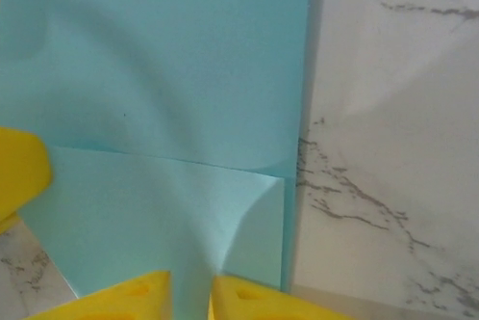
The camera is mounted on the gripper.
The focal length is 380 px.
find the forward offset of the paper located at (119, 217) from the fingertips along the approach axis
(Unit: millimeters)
17 millimeters
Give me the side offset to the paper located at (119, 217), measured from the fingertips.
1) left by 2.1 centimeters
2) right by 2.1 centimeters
1) left by 2.1 centimeters
